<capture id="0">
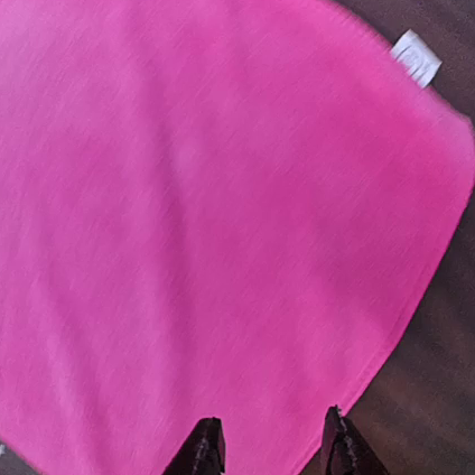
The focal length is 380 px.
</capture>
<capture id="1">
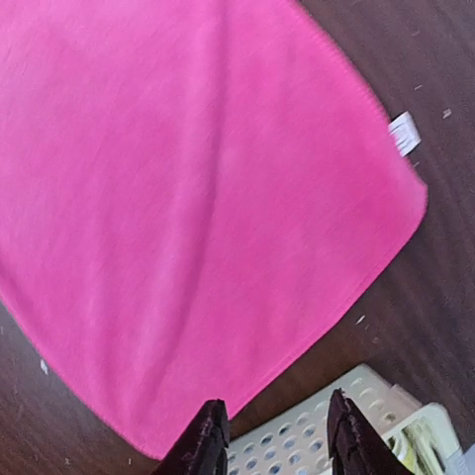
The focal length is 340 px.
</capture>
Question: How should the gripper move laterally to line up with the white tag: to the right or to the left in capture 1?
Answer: right

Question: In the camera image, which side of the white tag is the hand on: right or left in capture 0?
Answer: left

